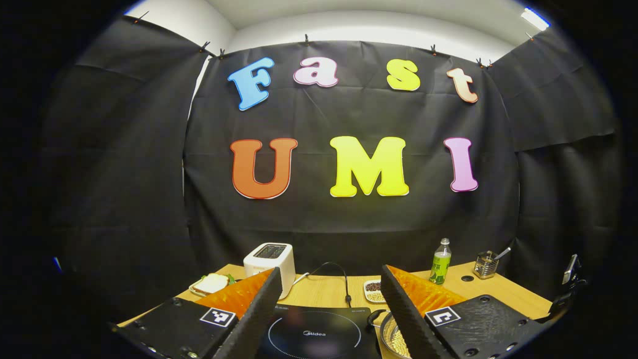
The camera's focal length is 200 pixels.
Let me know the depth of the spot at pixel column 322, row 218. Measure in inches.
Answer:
Approximately 31.9 inches.
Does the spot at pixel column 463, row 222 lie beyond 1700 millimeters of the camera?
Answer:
No.
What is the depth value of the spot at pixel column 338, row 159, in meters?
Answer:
Approximately 0.822 meters.
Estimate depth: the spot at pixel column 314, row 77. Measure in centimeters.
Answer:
Approximately 86.9 centimeters.
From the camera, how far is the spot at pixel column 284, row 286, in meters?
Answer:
Approximately 0.510 meters.
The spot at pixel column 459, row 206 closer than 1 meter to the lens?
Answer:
Yes.
